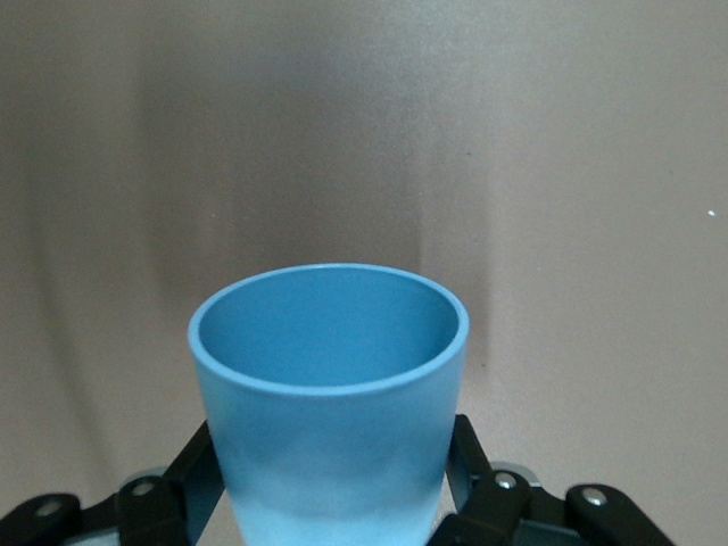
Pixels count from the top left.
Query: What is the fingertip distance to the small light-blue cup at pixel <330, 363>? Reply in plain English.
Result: The small light-blue cup at pixel <330, 363> sits 2.6 centimetres from the gripper's fingertips.
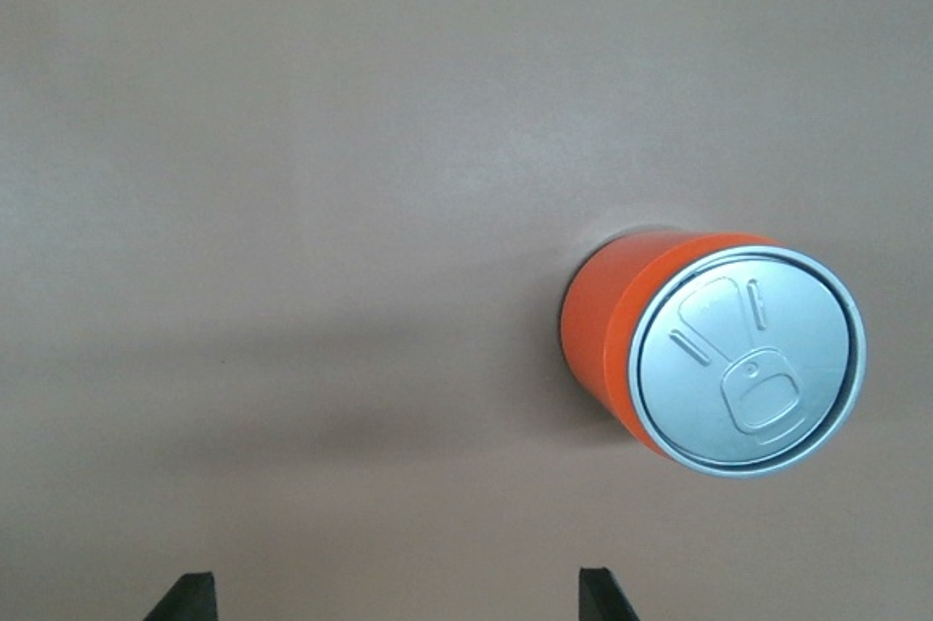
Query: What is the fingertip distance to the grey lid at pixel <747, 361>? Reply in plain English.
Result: The grey lid at pixel <747, 361> sits 34.5 centimetres from the gripper's fingertips.
